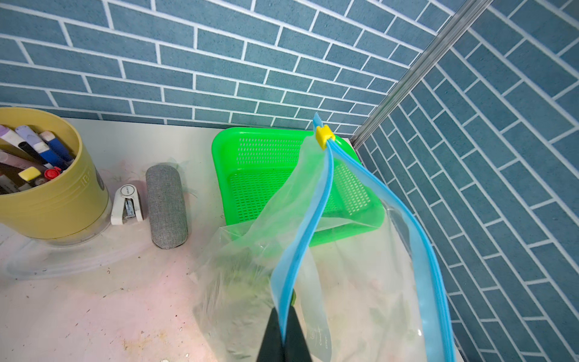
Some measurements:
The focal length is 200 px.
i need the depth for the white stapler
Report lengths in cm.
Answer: 35.5 centimeters
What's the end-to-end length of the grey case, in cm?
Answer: 15.8 centimeters
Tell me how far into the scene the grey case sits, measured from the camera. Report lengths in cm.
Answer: 36.2 centimeters
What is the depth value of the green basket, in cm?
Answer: 49.2 centimeters
